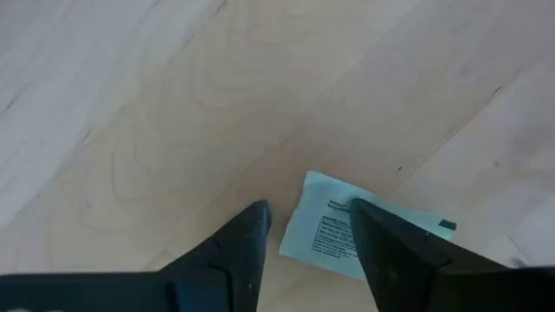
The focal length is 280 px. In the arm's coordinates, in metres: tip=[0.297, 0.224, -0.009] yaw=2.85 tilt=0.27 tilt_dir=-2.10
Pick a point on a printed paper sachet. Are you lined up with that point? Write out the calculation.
Printed paper sachet: pixel (347, 227)
Spot straight below the gripper: (305, 207)
Gap right in the image ≈ 0.014 m
Gap up in the image ≈ -0.006 m
Image right, in the arm's axes = (cos(yaw), sin(yaw)) = (cos(2.85), sin(2.85)) = (-0.958, 0.287)
Image up, in the arm's axes = (-sin(yaw), cos(yaw)) = (-0.287, -0.958)
Move = gap right × image right + gap up × image up = 0.014 × (-0.958, 0.287) + (-0.006) × (-0.287, -0.958) = (-0.012, 0.010) m
New position = tip + move = (0.297, 0.224) + (-0.012, 0.010) = (0.285, 0.234) m
Length of the move = √((-0.012)² + 0.010²) = 0.016 m
Lined up (within 0.02 m)? 0.016 < 0.02, so yes
